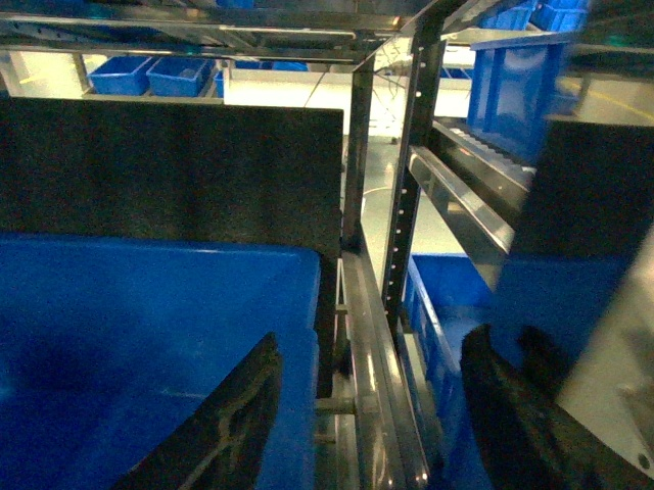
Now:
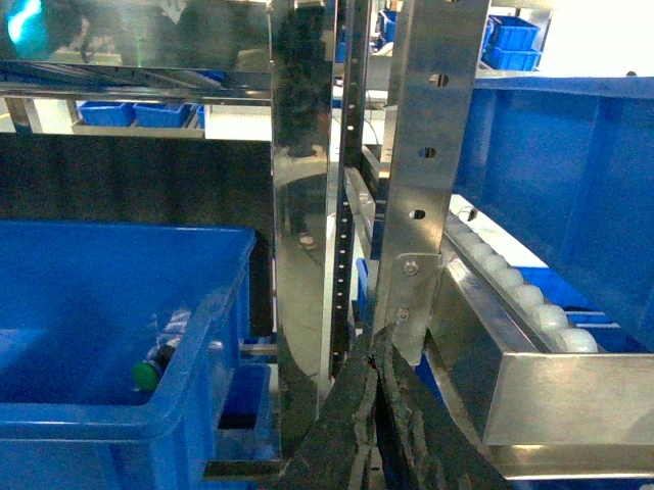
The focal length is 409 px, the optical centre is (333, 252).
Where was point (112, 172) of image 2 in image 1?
[92, 155]
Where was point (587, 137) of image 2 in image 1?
out of view
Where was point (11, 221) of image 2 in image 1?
out of view
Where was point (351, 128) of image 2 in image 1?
[423, 94]
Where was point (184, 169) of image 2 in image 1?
[207, 153]
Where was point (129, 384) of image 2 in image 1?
out of view
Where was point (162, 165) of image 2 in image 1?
[172, 146]
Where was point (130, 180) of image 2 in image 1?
[120, 169]
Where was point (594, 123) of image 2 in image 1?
out of view
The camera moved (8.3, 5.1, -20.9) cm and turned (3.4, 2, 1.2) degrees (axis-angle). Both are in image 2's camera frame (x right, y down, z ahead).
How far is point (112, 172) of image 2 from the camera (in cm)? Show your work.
Same point in image 1: (92, 155)
Lens distortion: small
Corrected for the turn = (92, 155) rotated by (-3.4, -2, -1.2) degrees = (74, 184)
Disparity in x = 74 − 112 = -38 px
Pixels from centre = 74 − 333 = -259 px
Depth = (focal length × move right − pixels from centre × move ahead) / disparity = (409 × 8.3 − (-259) × (-20.9)) / (-38) = (3394.7 − 5413.1) / (-38) = -2018.4 / (-38) = 53.1 cm
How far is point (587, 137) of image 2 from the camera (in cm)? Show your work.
Same point in image 1: out of view, so can't triangulate
Depth by eye ≈ 34.0 cm
